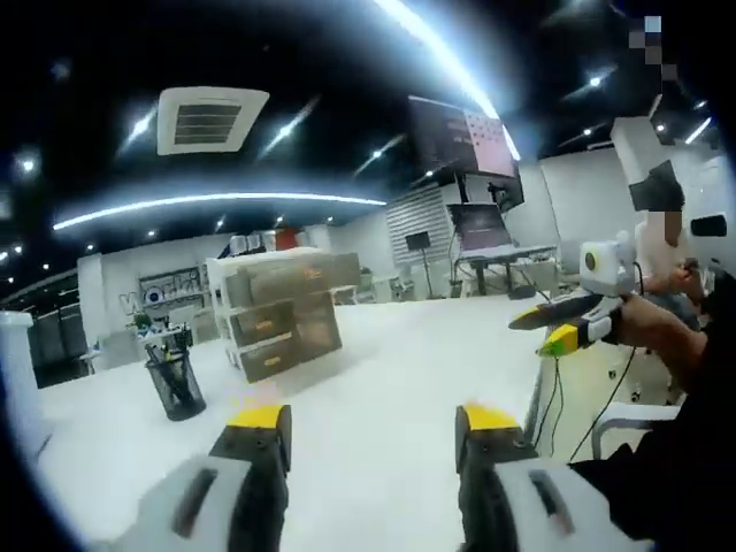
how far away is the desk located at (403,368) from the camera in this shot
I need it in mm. Approximately 372 millimetres.
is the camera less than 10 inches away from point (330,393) no
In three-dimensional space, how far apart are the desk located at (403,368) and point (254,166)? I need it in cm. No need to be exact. Around 366 centimetres, point to point.
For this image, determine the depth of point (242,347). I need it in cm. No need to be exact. Close to 37 centimetres.
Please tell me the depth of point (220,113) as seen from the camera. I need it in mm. Somewhere near 1292 millimetres.
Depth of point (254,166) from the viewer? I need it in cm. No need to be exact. Estimated at 291 centimetres.
